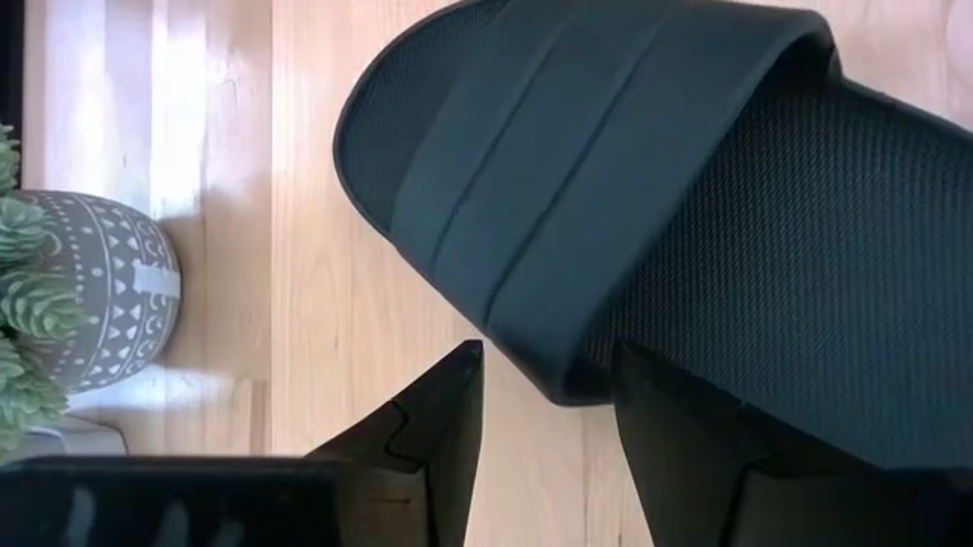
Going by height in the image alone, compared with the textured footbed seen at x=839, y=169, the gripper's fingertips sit lower.
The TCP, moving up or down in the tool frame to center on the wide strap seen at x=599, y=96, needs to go 6 centimeters up.
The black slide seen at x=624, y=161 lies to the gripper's right.
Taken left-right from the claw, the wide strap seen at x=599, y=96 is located 1 centimeter right.
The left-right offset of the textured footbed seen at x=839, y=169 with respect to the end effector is 6 centimeters right.
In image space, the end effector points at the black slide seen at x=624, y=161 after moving up.
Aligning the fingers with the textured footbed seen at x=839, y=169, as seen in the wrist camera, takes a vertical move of 4 centimeters up.
